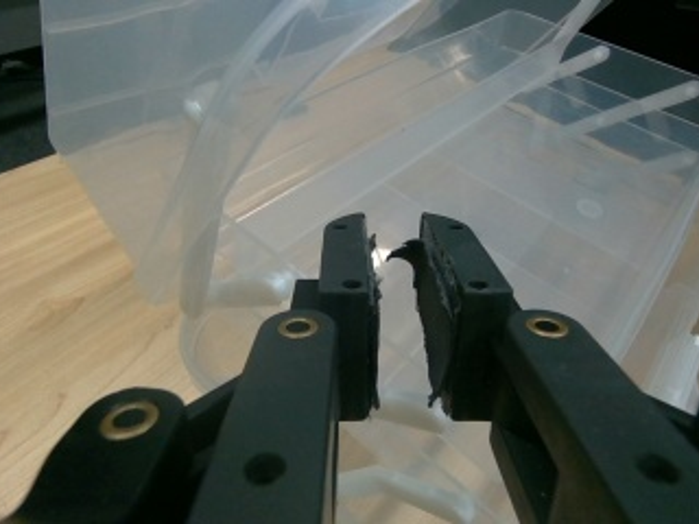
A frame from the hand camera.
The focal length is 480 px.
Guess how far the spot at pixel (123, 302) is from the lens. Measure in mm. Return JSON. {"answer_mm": 346}
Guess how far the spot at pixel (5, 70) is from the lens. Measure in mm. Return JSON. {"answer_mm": 1790}
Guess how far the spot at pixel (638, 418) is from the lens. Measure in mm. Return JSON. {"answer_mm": 57}
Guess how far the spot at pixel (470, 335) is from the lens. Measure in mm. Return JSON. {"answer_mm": 84}
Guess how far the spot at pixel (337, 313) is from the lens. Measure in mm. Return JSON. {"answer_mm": 84}
